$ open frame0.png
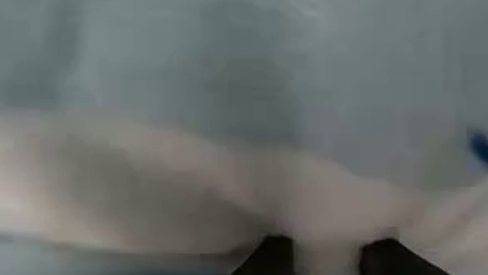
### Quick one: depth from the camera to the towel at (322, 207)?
about 10.2 cm

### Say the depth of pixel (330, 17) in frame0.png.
about 8.7 cm

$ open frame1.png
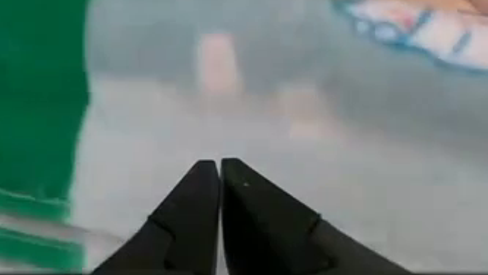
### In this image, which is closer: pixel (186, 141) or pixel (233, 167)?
pixel (233, 167)

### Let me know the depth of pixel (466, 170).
about 16.9 cm

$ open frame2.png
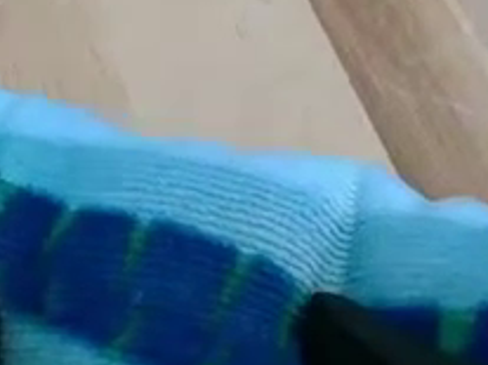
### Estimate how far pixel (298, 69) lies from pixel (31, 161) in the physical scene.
about 6.6 cm

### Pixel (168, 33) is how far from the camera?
about 16.0 cm

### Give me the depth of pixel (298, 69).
about 16.0 cm

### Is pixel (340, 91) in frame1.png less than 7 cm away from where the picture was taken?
no

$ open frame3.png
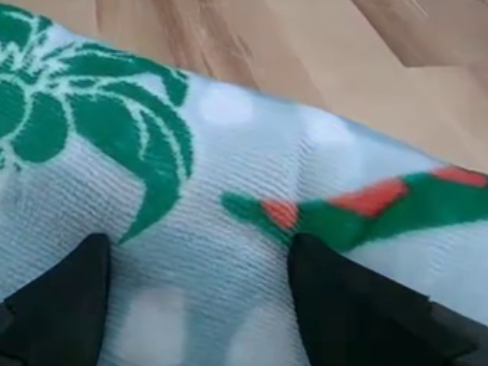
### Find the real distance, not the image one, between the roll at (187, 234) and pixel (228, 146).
about 2.5 cm

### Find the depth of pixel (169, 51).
about 21.1 cm

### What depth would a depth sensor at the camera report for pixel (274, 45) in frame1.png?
about 17.1 cm

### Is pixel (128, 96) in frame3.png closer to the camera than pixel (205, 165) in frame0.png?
no

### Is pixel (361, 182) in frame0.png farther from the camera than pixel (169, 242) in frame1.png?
yes

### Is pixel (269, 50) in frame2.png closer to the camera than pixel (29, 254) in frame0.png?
no

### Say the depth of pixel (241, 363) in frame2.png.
about 10.6 cm

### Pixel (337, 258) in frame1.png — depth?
about 6.6 cm

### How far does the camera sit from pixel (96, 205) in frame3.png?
about 10.9 cm

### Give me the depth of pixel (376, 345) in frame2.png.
about 9.3 cm

